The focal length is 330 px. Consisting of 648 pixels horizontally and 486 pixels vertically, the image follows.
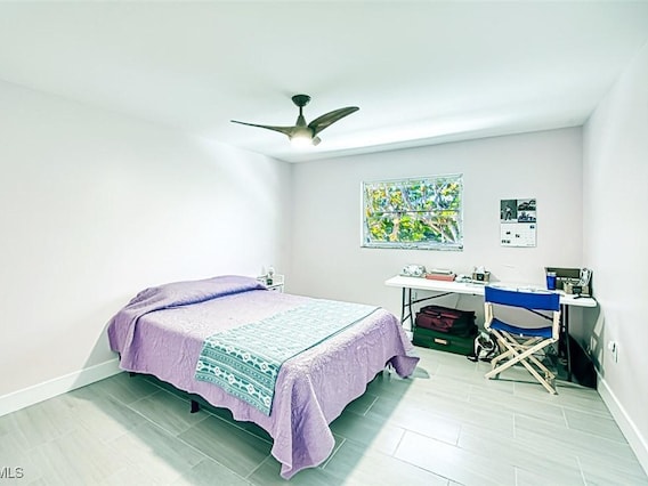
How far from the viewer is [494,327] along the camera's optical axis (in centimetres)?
315

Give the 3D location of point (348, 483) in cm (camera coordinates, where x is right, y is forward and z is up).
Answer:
(13, 182, -132)

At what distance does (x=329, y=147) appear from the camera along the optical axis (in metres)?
4.31

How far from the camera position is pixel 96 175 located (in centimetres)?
291

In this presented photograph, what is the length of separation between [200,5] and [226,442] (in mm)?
2522

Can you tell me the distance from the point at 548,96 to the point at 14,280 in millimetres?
4466

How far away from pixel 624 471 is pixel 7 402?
4.12 meters

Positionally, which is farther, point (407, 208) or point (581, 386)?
point (407, 208)

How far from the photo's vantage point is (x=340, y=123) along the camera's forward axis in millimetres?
3353

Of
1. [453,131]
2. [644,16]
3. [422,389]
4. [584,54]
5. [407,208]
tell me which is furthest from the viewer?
[407,208]

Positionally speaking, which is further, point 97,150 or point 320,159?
point 320,159

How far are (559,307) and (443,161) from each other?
2129mm

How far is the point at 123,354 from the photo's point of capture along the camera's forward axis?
2.72 metres

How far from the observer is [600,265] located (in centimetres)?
292

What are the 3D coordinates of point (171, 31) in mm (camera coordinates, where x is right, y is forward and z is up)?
(-845, 1787, 1170)

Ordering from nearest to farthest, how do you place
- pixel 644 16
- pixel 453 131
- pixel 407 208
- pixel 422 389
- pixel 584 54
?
pixel 644 16
pixel 584 54
pixel 422 389
pixel 453 131
pixel 407 208

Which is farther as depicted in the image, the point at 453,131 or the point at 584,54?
the point at 453,131

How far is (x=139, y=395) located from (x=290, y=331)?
57.4 inches

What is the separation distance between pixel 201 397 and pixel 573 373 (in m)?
3.28

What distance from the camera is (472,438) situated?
7.33ft

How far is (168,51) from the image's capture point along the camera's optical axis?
1.99 m

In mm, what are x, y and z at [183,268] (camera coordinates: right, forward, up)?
(-1607, 3681, -293)

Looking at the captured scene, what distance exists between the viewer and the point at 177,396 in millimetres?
2707
